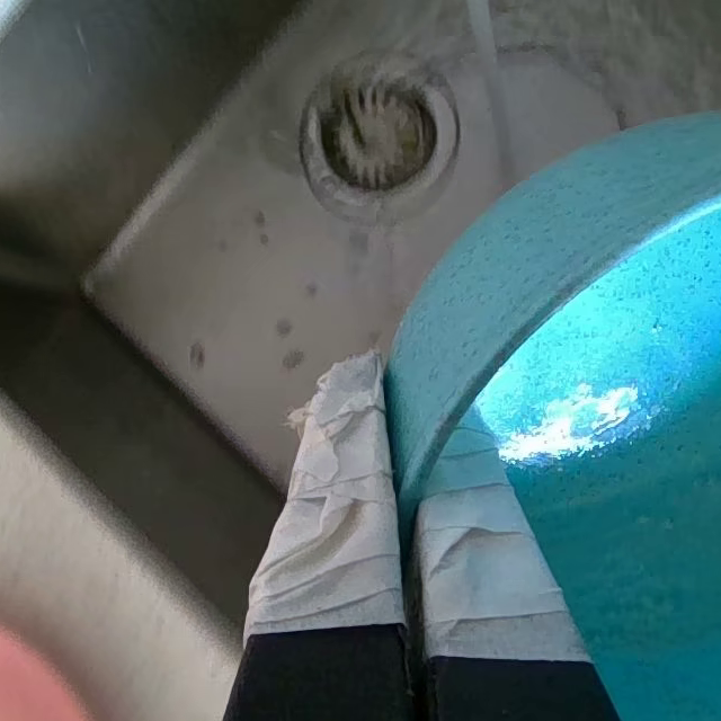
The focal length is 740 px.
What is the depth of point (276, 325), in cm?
53.2
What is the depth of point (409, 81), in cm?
50.9
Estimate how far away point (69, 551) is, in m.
0.340
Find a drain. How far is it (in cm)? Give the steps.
Pixel: (381, 119)
Edge pixels: (379, 54), (379, 223)
Size in the image = 223 − 54 = 169 px
True size ≈ 11.8 cm
Depth = focal length × true size / size in the image = 740 × 11.8 / 169 = 51.7 cm
